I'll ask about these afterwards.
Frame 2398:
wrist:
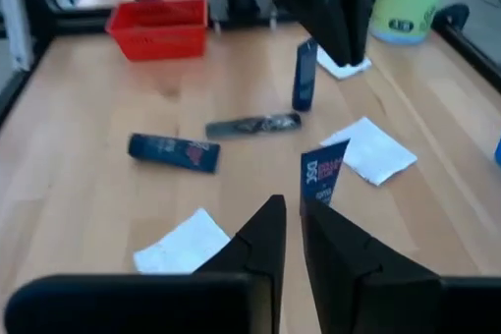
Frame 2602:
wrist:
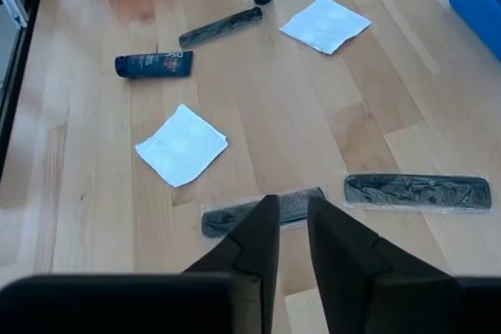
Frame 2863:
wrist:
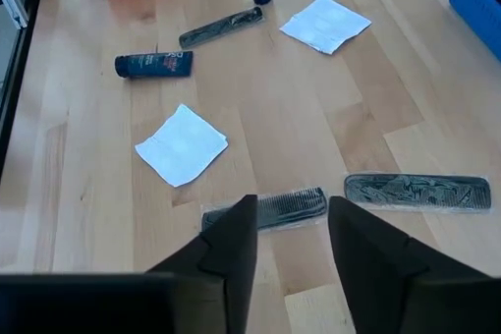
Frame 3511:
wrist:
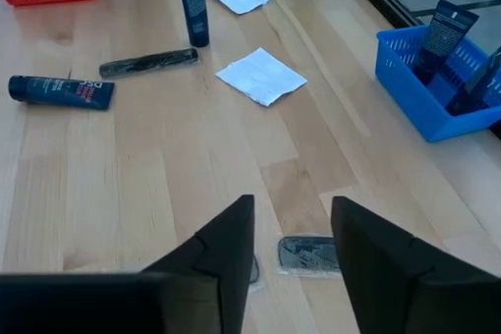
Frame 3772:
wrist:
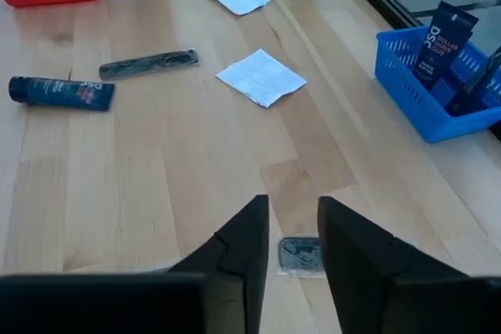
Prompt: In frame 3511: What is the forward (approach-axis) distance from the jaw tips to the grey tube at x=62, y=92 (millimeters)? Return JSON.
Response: {"result_mm": 265}

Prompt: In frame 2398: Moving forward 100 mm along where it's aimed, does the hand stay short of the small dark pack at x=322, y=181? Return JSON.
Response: {"result": true}

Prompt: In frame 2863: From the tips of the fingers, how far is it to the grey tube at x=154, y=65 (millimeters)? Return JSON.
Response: {"result_mm": 385}

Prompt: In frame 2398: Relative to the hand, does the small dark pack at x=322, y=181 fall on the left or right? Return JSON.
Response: {"result": "right"}

